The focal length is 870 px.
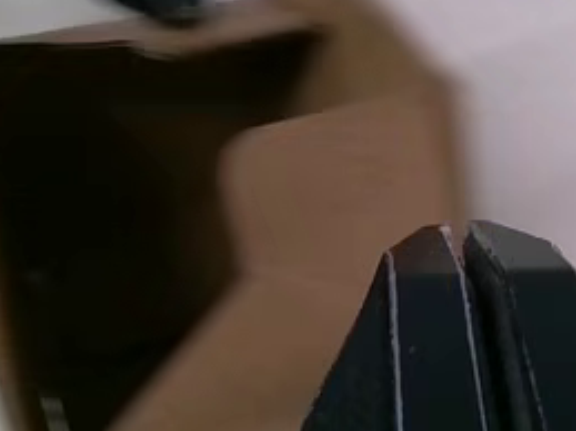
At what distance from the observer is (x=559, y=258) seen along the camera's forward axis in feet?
0.258

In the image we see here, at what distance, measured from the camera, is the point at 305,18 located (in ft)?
0.502

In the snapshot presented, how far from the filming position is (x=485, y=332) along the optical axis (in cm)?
7.3

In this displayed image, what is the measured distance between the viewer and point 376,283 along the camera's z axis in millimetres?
79

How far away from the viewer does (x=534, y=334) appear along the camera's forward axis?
6.9cm

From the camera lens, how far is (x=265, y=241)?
0.357ft

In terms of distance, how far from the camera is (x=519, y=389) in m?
0.065

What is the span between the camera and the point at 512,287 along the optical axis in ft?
0.242

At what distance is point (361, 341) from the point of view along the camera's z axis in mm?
72
